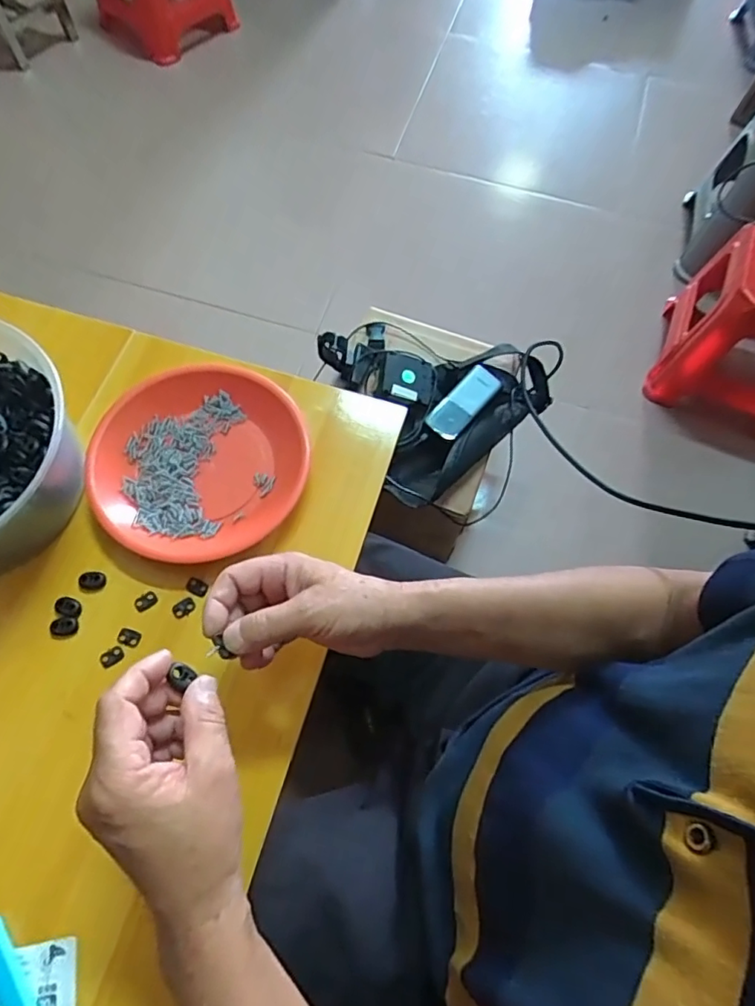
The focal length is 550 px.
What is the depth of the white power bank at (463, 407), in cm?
83.0
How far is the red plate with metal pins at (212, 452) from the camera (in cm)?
51.1
